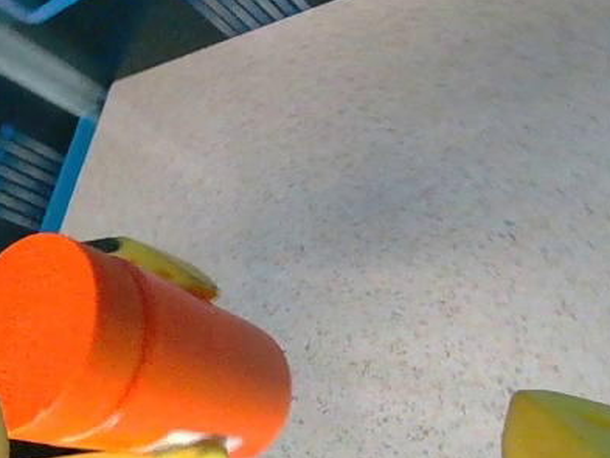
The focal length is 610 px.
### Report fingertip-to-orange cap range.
roughly 2.7 inches

